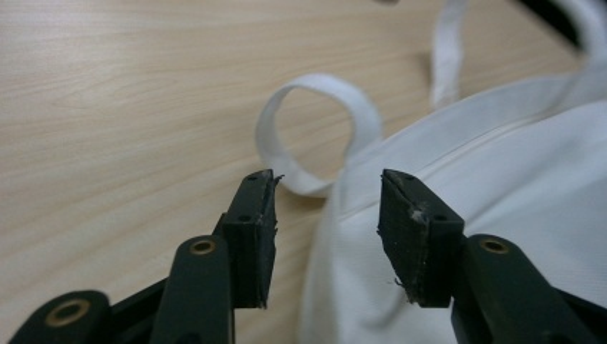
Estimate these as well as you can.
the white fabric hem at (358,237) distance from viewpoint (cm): 16.6
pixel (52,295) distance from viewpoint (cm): 11.7
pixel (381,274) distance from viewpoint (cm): 15.8
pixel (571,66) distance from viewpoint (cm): 40.4
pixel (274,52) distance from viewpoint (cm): 23.1
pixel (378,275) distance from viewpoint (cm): 15.6
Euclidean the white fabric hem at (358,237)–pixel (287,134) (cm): 7.6
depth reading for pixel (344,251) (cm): 16.0
